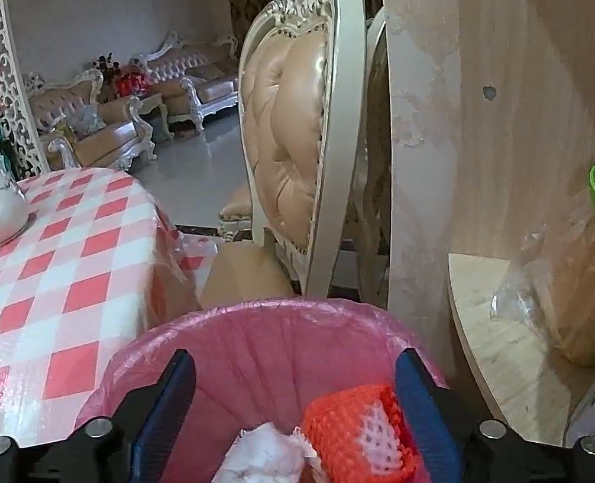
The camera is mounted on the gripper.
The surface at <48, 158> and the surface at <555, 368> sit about 294.3 centimetres from each other.
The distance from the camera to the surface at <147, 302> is 34.3 centimetres.
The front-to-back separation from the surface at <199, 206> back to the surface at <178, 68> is 182.7 centimetres.
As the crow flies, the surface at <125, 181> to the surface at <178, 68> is 432.2 centimetres.
